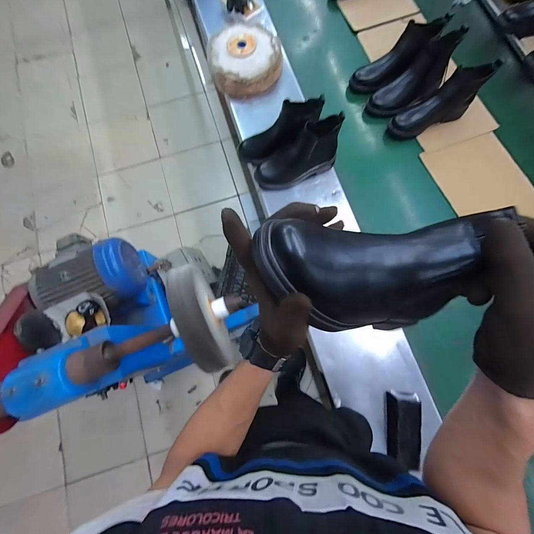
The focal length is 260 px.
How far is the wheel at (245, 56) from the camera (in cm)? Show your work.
Edge pixels: (243, 23), (243, 99)
Real size: about 24.1 cm
Apparent size = 99 - 23 = 76 px
Distance from the camera = focal length * real size / apparent size = 260 * 24.1 / 76 = 82.4 cm
